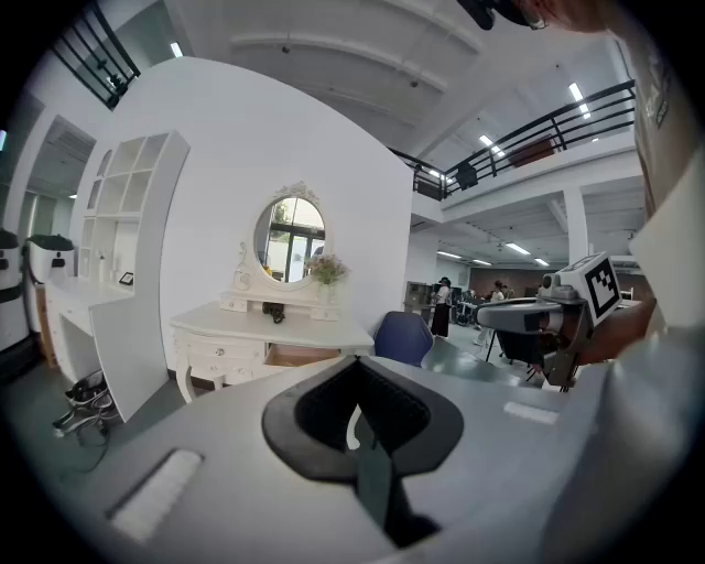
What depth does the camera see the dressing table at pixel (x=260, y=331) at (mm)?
Around 658 mm
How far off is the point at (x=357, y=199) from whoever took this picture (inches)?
Around 44.2 in
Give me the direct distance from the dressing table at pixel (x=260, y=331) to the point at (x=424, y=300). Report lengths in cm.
Around 423.7 cm
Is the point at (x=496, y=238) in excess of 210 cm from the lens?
Yes
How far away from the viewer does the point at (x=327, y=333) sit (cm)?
Around 77.9 cm
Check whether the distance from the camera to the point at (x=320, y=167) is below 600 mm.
No
